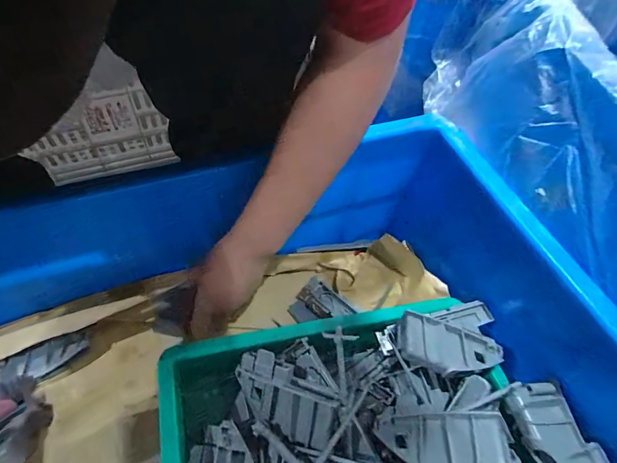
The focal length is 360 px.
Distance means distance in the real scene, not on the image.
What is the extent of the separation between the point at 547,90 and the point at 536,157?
60 mm

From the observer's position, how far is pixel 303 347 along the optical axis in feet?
1.150

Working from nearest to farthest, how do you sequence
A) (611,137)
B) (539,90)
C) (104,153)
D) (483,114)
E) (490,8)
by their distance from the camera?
(611,137), (539,90), (483,114), (490,8), (104,153)

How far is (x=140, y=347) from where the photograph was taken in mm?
446

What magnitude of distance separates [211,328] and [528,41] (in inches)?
17.59

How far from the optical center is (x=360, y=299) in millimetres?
498

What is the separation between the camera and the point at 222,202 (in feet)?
1.321

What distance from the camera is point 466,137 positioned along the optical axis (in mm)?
417

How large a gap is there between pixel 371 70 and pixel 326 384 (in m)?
0.271

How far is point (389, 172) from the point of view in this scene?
0.532m

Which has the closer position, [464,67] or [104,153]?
[464,67]

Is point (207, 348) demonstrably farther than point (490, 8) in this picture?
No

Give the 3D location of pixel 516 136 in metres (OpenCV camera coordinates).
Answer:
(0.200, -0.093, 0.372)

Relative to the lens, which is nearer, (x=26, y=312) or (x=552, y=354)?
(x=552, y=354)

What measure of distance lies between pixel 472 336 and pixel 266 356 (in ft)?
0.678

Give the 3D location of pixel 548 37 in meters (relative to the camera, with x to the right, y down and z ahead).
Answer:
(0.221, -0.181, 0.358)

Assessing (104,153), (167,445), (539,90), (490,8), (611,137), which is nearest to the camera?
(167,445)

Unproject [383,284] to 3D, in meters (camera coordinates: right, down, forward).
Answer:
(0.100, 0.073, 0.506)

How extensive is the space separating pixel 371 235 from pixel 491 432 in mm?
327

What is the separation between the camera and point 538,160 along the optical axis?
367mm

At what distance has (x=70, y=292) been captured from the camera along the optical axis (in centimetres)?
46.0

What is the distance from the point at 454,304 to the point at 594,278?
13.1 cm

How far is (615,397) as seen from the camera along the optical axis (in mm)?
309
